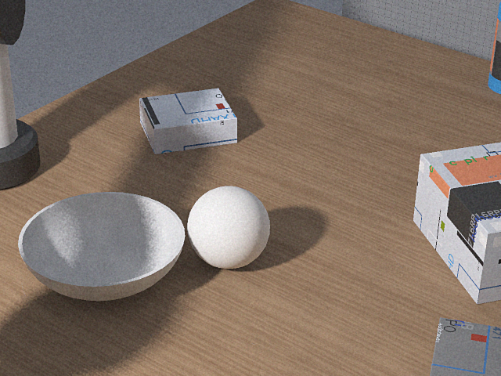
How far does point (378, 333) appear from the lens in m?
0.834

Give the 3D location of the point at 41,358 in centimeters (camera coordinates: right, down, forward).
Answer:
(-15.2, 12.4, 80.5)

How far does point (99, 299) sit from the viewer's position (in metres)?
0.835

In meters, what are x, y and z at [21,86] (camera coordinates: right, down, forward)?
(-0.600, -0.266, 2.894)

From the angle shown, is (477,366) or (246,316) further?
(246,316)

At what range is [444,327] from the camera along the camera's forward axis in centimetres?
79.7

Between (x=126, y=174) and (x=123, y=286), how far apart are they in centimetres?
21.8

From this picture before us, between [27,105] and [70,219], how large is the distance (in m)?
1.948

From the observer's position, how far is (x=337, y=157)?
1.053m

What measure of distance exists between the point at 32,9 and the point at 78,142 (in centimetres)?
236.0

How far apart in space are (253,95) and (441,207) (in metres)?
0.320

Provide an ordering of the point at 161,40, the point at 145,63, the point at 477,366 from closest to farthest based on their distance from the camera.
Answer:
the point at 477,366
the point at 145,63
the point at 161,40

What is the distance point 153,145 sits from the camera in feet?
3.444

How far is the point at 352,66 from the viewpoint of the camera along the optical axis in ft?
4.001

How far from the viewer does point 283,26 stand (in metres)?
1.310

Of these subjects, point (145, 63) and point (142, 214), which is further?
point (145, 63)

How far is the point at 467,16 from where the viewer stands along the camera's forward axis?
4.796 feet
